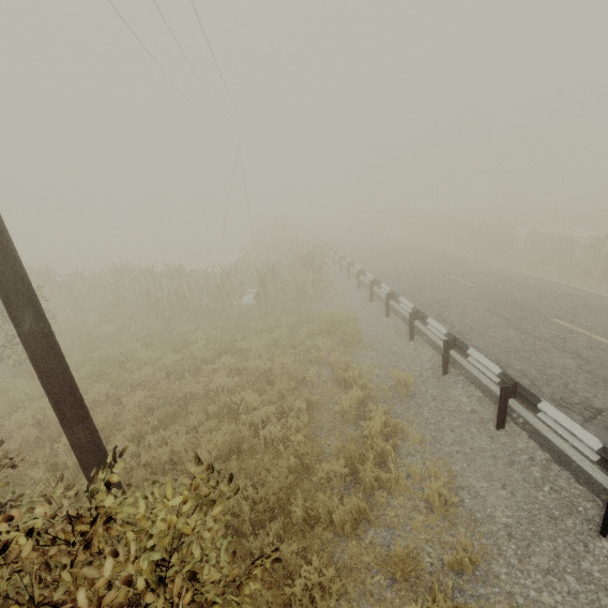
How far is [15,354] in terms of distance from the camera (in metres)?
9.71

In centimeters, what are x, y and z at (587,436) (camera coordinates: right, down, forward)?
(378, 177, 443)

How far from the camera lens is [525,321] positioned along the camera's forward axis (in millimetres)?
9742

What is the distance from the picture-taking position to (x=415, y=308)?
386 inches

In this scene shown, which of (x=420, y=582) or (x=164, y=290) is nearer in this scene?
(x=420, y=582)

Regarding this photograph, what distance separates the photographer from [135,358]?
10.0 metres

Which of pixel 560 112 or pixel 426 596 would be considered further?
pixel 560 112

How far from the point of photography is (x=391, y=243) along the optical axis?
1047 inches

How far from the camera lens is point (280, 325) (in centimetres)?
1215

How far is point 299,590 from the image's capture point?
342 cm

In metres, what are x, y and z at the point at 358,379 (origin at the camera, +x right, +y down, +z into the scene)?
(1.17, 1.62, 7.30)

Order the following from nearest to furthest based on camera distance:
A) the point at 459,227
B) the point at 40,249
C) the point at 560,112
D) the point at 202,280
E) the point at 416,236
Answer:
the point at 202,280 < the point at 459,227 < the point at 416,236 < the point at 40,249 < the point at 560,112

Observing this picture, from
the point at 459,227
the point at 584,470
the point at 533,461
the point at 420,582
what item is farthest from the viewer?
the point at 459,227

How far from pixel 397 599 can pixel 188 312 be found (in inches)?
469

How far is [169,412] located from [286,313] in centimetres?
640

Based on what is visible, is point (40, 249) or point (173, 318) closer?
point (173, 318)

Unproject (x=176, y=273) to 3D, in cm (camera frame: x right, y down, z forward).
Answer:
(-538, -128, 1466)

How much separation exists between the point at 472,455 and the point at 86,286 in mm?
17151
